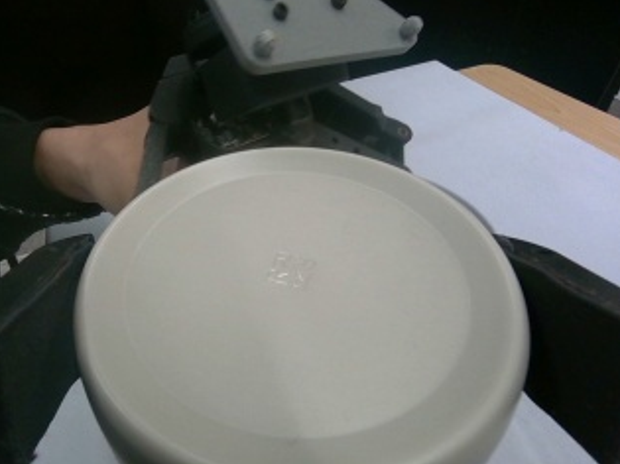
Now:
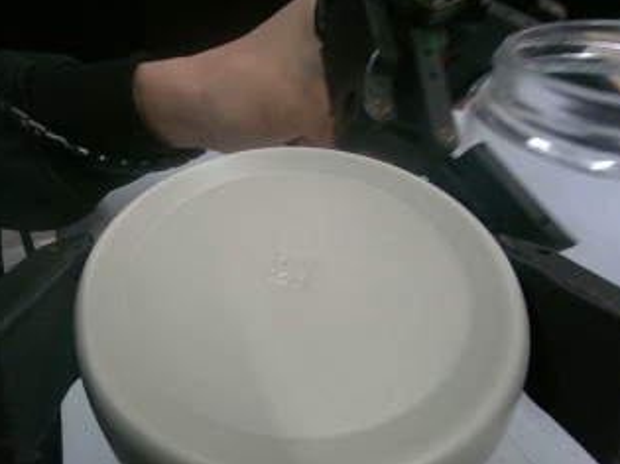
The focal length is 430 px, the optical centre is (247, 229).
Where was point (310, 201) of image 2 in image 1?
moved
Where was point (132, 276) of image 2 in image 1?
moved
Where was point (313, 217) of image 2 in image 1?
moved
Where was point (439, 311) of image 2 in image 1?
moved
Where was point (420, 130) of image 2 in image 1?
hidden
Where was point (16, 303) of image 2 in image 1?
on the gripper
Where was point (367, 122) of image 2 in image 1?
hidden
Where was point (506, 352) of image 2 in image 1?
on the gripper
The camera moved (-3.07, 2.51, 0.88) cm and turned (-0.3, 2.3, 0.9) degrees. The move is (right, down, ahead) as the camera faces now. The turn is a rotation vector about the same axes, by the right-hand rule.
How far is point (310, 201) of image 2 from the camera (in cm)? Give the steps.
Match in image 1: it moved, so can't triangulate
Depth ≈ 9.0 cm
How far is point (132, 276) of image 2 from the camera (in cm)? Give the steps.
Match in image 1: it moved, so can't triangulate
Depth ≈ 7.8 cm
